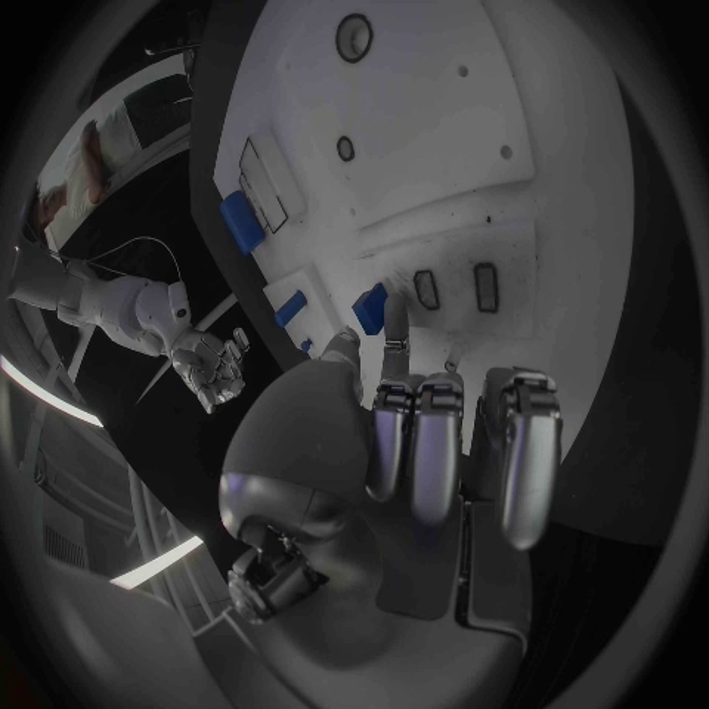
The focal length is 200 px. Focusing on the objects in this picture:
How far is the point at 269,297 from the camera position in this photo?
0.296m

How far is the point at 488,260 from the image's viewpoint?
8.3cm

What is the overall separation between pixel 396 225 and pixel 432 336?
0.071 metres

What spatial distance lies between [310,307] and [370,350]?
0.079 meters

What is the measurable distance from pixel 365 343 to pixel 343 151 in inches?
5.84

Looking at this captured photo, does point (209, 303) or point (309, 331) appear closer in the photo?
point (309, 331)

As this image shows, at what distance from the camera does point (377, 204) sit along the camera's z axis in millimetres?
106

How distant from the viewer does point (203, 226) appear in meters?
0.388

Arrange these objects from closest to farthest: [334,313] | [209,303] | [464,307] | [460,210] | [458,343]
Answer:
[460,210]
[464,307]
[458,343]
[334,313]
[209,303]

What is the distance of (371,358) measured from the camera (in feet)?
0.738

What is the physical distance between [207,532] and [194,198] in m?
1.609

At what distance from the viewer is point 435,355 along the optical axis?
159 mm

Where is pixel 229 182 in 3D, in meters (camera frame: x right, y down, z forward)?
(-0.173, -0.189, 0.200)

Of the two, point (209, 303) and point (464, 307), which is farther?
point (209, 303)

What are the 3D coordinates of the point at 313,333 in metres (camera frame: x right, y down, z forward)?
(-0.058, -0.026, 0.261)

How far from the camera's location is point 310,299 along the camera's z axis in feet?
0.706

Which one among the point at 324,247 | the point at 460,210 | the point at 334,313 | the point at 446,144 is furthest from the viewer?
the point at 334,313

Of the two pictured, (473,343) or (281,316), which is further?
(281,316)

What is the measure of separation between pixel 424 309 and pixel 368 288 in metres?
0.047

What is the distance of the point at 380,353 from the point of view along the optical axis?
8.21 inches

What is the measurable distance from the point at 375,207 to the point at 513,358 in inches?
4.55

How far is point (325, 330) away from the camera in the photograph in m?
0.235

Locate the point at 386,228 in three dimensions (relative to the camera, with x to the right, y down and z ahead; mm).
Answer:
(18, -68, 121)
